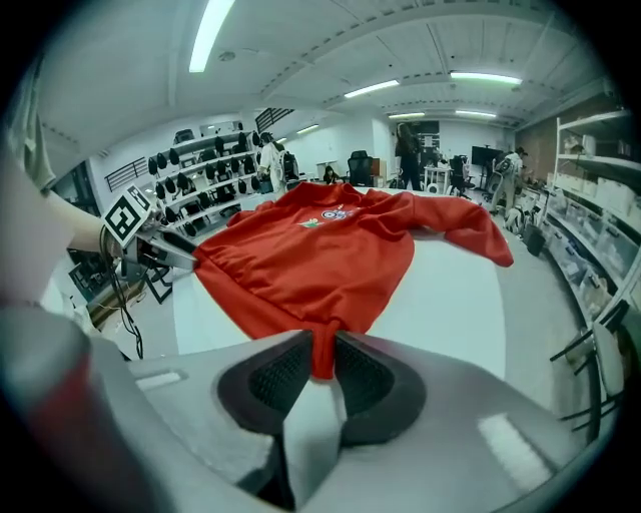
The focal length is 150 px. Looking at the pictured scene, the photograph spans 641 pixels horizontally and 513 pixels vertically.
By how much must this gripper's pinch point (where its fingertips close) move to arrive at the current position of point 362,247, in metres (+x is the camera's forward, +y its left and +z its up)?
(0.114, -0.070, 0.067)

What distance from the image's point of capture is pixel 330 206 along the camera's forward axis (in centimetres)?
43.2

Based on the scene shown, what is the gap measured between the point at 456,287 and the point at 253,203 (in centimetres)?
239.6

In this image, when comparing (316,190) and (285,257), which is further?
(316,190)

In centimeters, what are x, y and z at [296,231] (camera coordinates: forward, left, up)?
(29.9, 4.6, 5.2)

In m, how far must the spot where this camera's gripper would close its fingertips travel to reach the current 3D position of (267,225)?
0.308

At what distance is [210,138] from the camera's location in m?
1.811

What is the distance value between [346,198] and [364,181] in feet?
9.474

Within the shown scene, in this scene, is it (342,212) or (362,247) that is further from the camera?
(342,212)

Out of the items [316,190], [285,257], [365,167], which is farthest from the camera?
[365,167]

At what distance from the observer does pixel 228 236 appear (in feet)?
0.992

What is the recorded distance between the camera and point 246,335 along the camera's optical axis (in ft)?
0.474

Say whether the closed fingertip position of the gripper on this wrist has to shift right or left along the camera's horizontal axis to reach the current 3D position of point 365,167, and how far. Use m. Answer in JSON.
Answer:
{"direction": "right", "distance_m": 0.915}

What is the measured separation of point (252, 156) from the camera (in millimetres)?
2439

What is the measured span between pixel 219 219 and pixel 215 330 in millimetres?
4113

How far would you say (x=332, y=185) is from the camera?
446 millimetres

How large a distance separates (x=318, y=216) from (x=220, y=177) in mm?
2952

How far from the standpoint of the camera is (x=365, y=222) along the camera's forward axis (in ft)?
0.890

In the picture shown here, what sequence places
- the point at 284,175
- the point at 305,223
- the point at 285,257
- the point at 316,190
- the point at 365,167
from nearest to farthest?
the point at 285,257
the point at 305,223
the point at 316,190
the point at 284,175
the point at 365,167

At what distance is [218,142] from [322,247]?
3093 millimetres

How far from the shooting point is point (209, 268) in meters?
0.244

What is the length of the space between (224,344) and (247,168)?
128.29 inches

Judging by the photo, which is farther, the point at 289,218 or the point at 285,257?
the point at 289,218

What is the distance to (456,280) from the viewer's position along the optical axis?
150 mm

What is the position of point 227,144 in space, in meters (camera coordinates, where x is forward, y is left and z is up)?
(2.245, 1.765, 2.172)

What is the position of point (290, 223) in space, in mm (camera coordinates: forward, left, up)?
(355, 69, 81)
